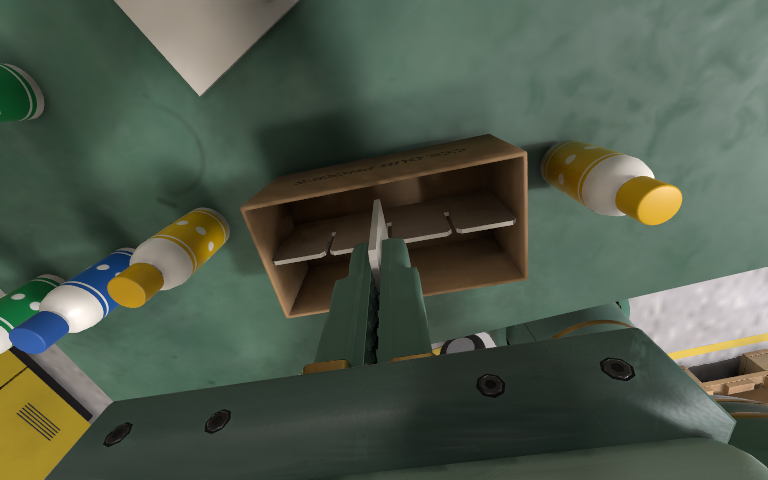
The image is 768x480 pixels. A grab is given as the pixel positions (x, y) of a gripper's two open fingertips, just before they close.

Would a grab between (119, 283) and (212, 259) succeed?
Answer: Yes

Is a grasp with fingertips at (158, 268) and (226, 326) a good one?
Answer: No

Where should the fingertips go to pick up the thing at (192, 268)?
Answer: [[125, 233], [194, 292]]

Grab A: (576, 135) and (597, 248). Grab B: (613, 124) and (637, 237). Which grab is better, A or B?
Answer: B

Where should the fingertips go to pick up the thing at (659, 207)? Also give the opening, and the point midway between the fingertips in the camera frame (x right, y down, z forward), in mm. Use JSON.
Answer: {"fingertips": [[586, 226], [649, 140]], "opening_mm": 58, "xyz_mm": [142, -33, 196]}

